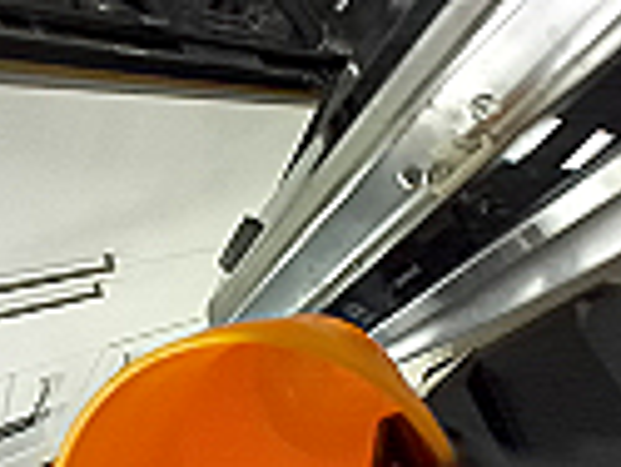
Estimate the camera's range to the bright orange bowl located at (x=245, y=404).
0.152m, roughly.

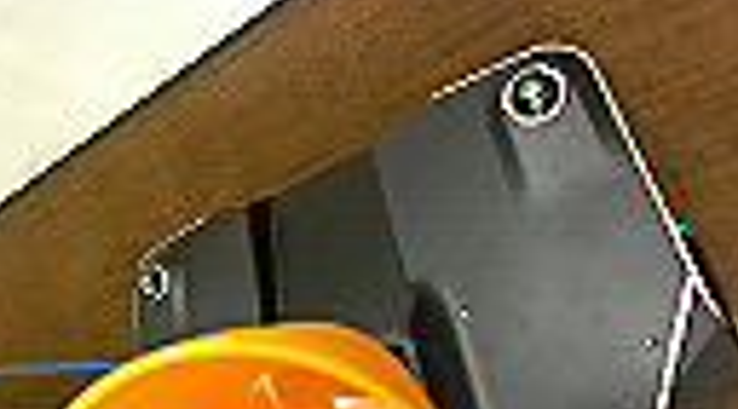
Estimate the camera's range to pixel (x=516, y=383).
0.428m, roughly.

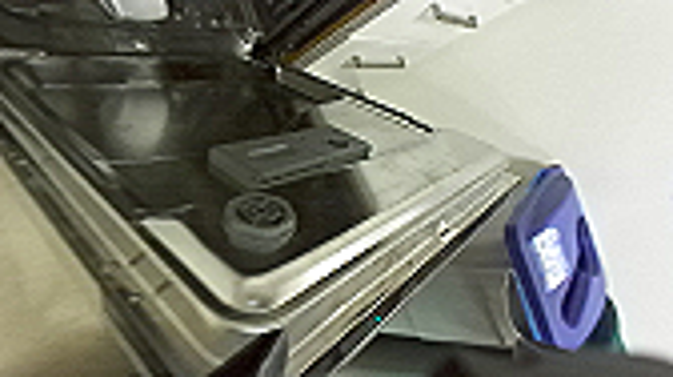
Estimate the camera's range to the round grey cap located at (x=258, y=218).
0.262m, roughly.

